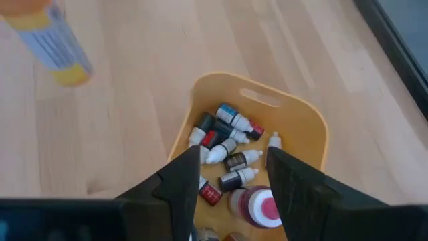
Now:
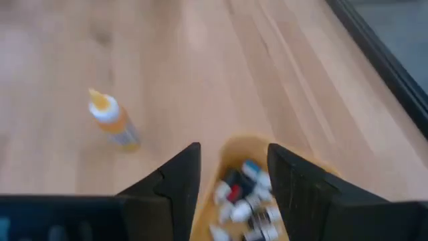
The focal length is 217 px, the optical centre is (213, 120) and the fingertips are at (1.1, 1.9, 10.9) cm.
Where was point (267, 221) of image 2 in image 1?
[242, 161]
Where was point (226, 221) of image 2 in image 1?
[202, 165]
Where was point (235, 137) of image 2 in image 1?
[206, 77]
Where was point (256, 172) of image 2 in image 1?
[233, 116]
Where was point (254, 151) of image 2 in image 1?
[229, 93]
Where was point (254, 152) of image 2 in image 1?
[229, 94]
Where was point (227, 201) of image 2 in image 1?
[203, 146]
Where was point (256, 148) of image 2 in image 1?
[231, 90]
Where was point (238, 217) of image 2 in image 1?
[213, 159]
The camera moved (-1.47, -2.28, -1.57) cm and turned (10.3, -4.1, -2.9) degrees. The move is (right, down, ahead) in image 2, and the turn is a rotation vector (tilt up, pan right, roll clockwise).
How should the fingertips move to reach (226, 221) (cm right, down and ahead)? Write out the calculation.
Match in image 1: (202, 165)
Lens distortion: small
Corrected for the turn = (202, 165) rotated by (-10.3, 4.1, 2.9) degrees = (214, 207)
Parallax in y = 207 − 221 = -14 px
Pixels from centre = 207 − 120 = 87 px
Depth = (focal length × move down − pixels from centre × move ahead) / parallax = (217 × (-2.28) − 87 × (-1.57)) / (-14) = (-494.76 − (-136.59)) / (-14) = -358.17 / (-14) = 25.6 cm
Right of the camera = (x − centre x) × depth / focal length = (226 − 213) × 25.6 / 217 = 1.5 cm
Down from the camera = (y − centre y) × depth / focal length = (221 − 120) × 25.6 / 217 = 11.9 cm
From the fingertips = (right, down, depth) − fingertips = (1.5, 11.9, 25.6) − (1.1, 1.9, 10.9) = (0.4, 10.0, 14.7) cm
Between the fingers? no
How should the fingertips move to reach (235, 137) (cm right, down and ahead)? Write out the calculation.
Match in image 1: (206, 77)
Lens distortion: small
Corrected for the turn = (206, 77) rotated by (-10.3, 4.1, 2.9) degrees = (223, 117)
Parallax in y = 117 − 137 = -20 px
Pixels from centre = 117 − 120 = -3 px
Depth = (focal length × move down − pixels from centre × move ahead) / parallax = (217 × (-2.28) − (-3) × (-1.57)) / (-20) = (-494.76 − 4.71) / (-20) = -499.47 / (-20) = 25.0 cm
Right of the camera = (x − centre x) × depth / focal length = (235 − 213) × 25.0 / 217 = 2.5 cm
Down from the camera = (y − centre y) × depth / focal length = (137 − 120) × 25.0 / 217 = 2.0 cm
From the fingertips = (right, down, depth) − fingertips = (2.5, 2.0, 25.0) − (1.1, 1.9, 10.9) = (1.4, 0.1, 14.1) cm
Between the fingers? no
